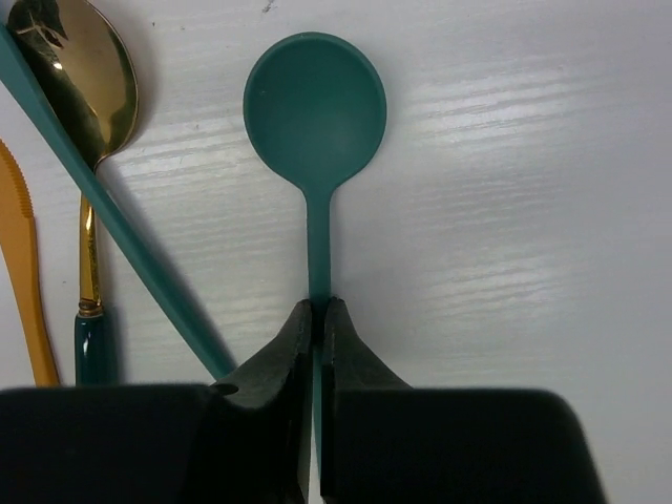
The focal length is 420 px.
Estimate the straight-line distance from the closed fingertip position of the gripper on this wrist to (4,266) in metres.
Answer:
0.12

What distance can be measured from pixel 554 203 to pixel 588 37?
49mm

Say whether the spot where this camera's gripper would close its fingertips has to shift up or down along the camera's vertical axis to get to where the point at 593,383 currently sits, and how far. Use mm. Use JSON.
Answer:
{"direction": "down", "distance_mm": 29}

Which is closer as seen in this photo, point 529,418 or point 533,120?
point 529,418

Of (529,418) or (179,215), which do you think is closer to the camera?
(529,418)

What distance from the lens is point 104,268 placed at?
0.15m

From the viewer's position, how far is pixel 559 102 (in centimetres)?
12.6

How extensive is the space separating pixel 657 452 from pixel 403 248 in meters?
0.13

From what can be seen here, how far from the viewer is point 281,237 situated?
0.466 feet

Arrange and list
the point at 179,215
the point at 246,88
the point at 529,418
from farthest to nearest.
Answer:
the point at 179,215, the point at 246,88, the point at 529,418

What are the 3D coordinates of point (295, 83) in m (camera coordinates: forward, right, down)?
(0.119, -0.012, -0.049)

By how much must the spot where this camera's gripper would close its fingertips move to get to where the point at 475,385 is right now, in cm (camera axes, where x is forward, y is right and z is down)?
(0.6, 5.7, 3.0)

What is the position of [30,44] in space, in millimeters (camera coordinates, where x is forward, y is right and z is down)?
(121, -90, -62)

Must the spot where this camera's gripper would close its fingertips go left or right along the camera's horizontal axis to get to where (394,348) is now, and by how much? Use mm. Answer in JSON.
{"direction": "right", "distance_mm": 26}

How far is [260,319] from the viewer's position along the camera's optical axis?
151 mm

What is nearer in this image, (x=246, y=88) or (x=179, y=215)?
(x=246, y=88)

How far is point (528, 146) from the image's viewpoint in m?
0.13

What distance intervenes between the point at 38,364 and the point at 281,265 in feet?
0.35

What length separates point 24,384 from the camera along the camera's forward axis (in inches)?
6.47

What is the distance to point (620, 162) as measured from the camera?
13.0 cm

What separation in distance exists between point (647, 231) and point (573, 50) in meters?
0.06

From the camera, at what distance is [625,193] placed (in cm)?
13.2

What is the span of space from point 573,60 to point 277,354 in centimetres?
12.0

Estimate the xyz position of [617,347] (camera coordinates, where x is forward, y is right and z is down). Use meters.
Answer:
(0.148, 0.101, 0.033)

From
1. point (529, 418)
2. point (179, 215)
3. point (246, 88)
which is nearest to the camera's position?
point (529, 418)

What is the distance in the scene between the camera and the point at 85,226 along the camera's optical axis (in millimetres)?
142

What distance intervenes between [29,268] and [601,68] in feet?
0.66
